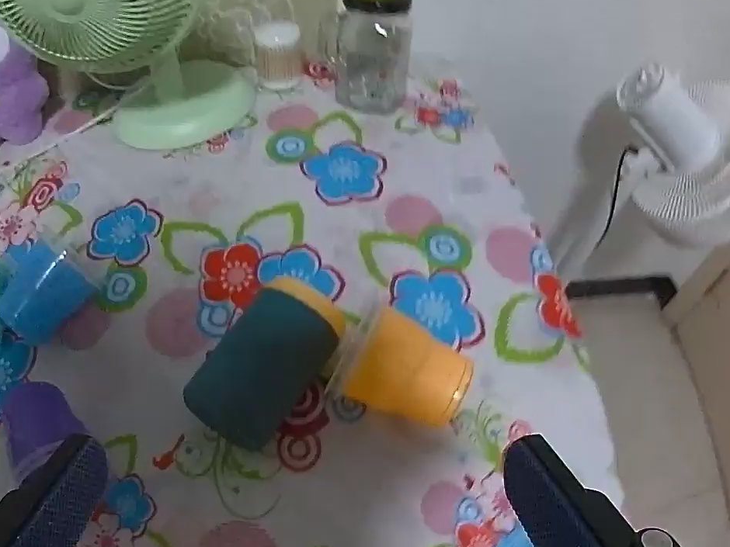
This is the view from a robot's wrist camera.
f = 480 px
If the purple plush toy at pixel x=4, y=91 and the orange cup at pixel x=392, y=368 got mixed up and traded places, where would the purple plush toy at pixel x=4, y=91 sit relative to the orange cup at pixel x=392, y=368 afterward, left or right?
right
Should the photographer's focus distance for the white floor fan at pixel x=681, y=182 be set nearer or farther compared with that for the orange cup at pixel x=392, y=368?
farther
Sliding the purple plush toy at pixel x=4, y=91 straight sideways in the image until it meets the orange cup at pixel x=392, y=368, which direction would it travel: left or right?
right
